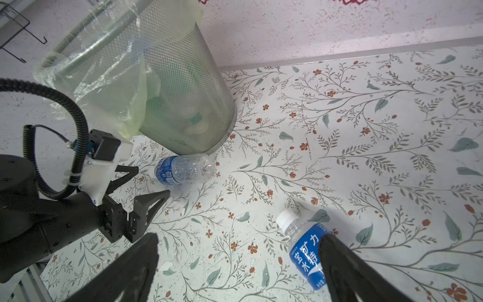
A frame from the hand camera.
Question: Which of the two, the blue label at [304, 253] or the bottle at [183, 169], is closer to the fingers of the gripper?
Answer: blue label

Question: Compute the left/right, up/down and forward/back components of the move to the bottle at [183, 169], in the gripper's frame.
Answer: 12.5 cm to the left / 11.7 cm down / 24.9 cm forward

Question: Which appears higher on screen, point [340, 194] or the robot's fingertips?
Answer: point [340, 194]

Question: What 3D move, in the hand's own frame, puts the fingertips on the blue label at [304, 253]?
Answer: 8.0 cm to the right / 11.7 cm down / 7.3 cm forward

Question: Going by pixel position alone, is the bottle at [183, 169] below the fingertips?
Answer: no

